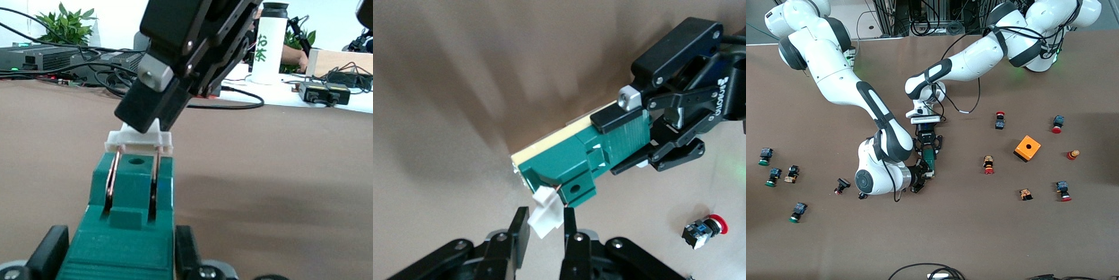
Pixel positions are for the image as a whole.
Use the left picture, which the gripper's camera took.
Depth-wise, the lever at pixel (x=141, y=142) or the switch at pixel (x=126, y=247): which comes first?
The switch

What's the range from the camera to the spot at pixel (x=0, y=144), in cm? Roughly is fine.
Roughly 32 centimeters

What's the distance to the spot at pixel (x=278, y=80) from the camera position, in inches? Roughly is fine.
Roughly 39 inches

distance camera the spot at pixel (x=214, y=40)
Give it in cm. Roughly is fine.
Roughly 21 centimeters

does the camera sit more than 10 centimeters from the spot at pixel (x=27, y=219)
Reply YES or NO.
YES

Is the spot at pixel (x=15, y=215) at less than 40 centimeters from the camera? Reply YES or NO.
YES

